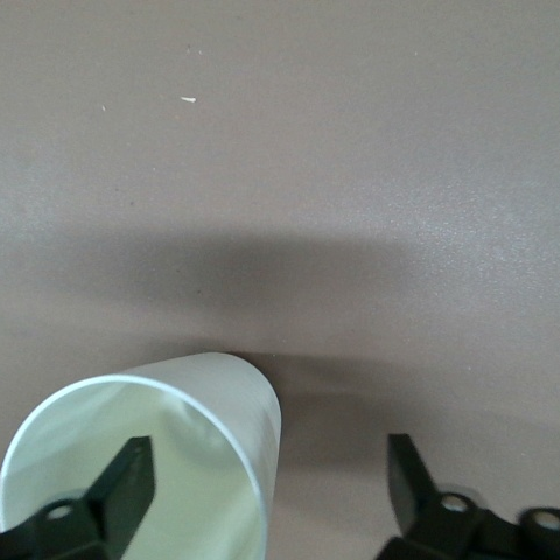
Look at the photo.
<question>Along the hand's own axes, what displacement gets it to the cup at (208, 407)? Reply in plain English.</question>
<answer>That's 1 centimetre to the left, 3 centimetres up and 4 centimetres back.</answer>
